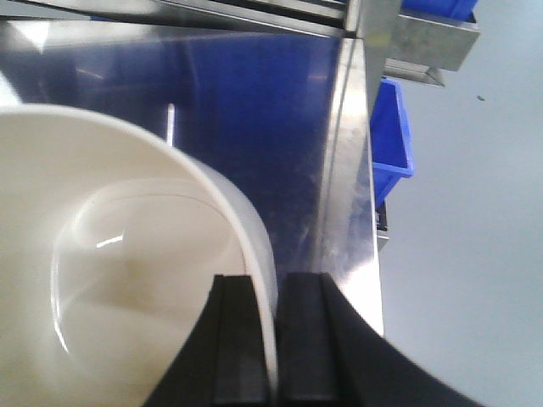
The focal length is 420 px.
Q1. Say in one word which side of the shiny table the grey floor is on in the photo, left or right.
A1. Right

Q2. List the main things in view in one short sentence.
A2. A cream-white bowl-like container, black gripper fingers, a shiny metal table, blue plastic containers and a grey floor are in view.

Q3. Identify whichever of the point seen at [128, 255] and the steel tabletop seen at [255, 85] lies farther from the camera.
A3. the steel tabletop

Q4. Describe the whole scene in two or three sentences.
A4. A large cream-white bowl-like container fills the left side of the view, with black gripper fingers at its rim. Behind it is a shiny metal table whose surface reflects dark blue. To the right are a plain grey floor and blue plastic containers.

